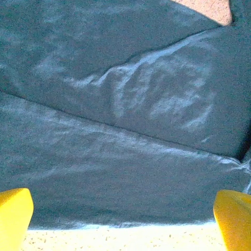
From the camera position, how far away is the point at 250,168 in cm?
37.1

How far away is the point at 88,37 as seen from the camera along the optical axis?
24.2cm

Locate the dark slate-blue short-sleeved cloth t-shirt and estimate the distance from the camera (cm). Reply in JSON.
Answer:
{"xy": [110, 131], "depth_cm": 25.5}

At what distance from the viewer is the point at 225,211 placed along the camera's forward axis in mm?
85

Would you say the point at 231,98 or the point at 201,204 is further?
the point at 231,98

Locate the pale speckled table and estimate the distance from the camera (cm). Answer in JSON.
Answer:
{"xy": [125, 242], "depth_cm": 26.6}

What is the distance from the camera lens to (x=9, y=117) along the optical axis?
0.21 metres

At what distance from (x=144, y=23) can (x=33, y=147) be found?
21.3 centimetres

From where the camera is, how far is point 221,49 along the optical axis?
13.19 inches

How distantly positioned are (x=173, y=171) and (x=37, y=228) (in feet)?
0.62

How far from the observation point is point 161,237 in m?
0.29

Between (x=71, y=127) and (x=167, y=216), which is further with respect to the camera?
(x=167, y=216)

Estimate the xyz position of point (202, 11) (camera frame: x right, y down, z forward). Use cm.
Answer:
(12.1, -17.8, 31.7)

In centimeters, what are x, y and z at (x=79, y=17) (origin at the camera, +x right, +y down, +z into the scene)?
(-5.5, -12.8, 23.6)

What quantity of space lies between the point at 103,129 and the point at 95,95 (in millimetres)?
42

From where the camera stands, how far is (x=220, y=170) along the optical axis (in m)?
0.34

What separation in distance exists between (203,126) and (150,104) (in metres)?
0.10

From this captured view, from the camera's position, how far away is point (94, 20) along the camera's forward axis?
0.24m
